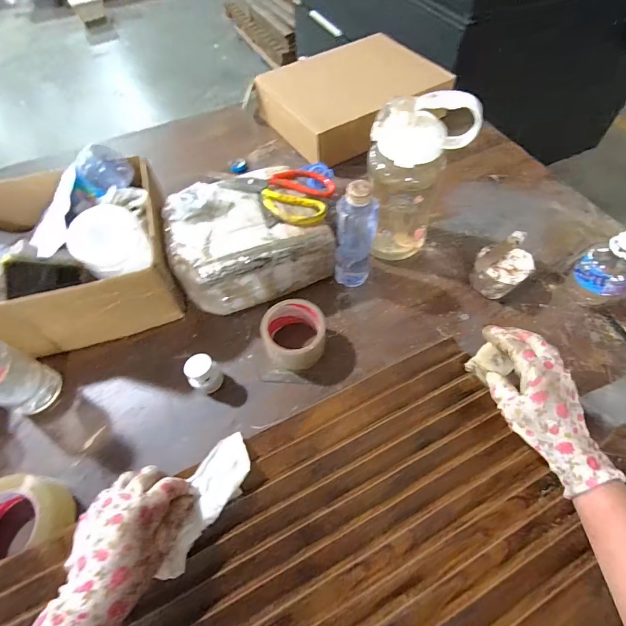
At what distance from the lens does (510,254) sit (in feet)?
1.79

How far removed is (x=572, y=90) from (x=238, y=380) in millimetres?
1740

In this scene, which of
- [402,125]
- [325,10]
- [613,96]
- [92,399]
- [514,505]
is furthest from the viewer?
[325,10]

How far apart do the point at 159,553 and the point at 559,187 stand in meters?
0.88

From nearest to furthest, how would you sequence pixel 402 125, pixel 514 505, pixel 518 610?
pixel 518 610 < pixel 514 505 < pixel 402 125

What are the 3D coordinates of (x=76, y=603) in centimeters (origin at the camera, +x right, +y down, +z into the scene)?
(-18.4, 22.7, 27.3)

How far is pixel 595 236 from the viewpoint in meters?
0.62

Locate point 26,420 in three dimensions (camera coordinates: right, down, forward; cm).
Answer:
(-38.8, 14.8, 48.6)

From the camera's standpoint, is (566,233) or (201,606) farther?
(566,233)

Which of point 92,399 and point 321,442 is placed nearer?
point 321,442

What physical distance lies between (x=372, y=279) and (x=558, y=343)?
0.29 metres

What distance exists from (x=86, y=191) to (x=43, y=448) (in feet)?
1.19

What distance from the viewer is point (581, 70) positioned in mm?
1350

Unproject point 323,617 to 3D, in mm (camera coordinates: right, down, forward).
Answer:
(10, 278, 315)

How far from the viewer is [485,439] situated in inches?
15.38

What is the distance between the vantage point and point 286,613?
1.047ft

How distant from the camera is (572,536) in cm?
34.0

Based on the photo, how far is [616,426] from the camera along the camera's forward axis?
0.44 meters

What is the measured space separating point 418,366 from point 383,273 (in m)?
0.20

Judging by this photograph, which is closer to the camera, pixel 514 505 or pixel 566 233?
pixel 514 505

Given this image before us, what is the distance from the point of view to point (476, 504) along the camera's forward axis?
14.05 inches

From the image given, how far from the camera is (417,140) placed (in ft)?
1.49

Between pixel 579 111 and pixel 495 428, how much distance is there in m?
1.67
